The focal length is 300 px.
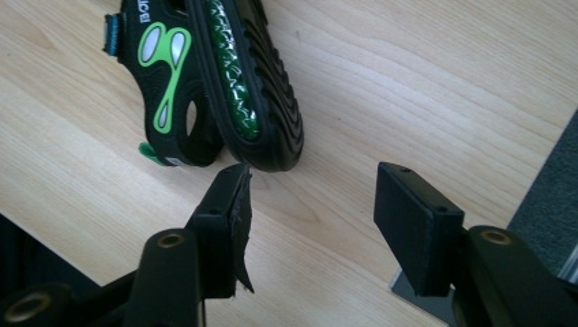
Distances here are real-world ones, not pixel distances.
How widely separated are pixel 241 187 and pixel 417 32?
0.587 feet

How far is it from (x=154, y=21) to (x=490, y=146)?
211mm

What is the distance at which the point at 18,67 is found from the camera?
224mm

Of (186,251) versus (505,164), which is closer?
(186,251)

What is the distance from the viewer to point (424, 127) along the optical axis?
0.20 meters

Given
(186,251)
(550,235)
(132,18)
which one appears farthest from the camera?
(550,235)

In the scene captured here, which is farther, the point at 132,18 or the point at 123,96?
the point at 123,96

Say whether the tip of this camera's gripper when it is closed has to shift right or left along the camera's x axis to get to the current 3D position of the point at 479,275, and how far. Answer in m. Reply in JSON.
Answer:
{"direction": "right", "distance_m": 0.030}

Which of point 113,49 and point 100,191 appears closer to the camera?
point 113,49

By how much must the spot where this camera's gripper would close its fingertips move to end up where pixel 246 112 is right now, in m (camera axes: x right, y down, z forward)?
(-0.028, -0.030, 0.023)

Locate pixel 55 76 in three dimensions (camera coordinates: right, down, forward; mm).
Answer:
(-175, -65, 221)

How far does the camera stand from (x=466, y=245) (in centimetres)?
6.8

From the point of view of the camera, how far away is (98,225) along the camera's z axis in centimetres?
20.8

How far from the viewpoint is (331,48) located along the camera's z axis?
0.674 feet

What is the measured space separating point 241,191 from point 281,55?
0.14 metres

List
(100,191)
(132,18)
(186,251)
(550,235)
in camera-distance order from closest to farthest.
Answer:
(186,251) < (132,18) < (550,235) < (100,191)

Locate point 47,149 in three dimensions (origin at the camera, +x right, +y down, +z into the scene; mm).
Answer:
(-178, -10, 216)

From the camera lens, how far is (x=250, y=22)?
0.14 meters

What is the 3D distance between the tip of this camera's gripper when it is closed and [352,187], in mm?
91

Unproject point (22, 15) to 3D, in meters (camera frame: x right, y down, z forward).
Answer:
(-0.205, -0.114, 0.228)

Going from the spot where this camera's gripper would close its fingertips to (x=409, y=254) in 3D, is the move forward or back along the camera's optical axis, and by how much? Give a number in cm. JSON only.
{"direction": "back", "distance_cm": 3.1}

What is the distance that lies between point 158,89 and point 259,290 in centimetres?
13.8

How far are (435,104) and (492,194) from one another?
6.8cm

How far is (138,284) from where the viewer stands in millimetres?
55

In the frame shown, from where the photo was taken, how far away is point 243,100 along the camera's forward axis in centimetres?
13.5

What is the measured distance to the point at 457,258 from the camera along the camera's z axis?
2.83 inches

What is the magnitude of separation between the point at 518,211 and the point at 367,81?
12.7 cm
